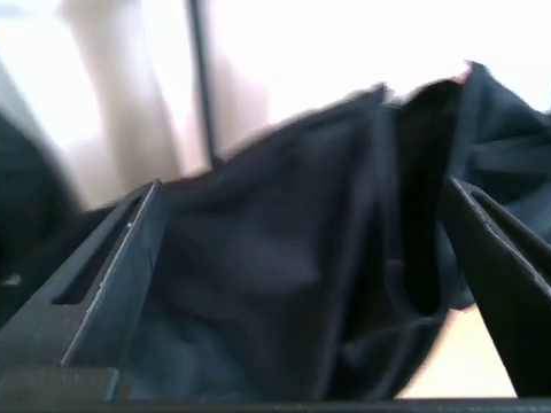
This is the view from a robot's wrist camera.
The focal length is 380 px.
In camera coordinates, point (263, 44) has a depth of 71.6 cm.
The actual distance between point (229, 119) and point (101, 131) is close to 25.3 cm.
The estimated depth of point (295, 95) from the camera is 79.8 cm.
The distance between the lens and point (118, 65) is 56.5 cm.
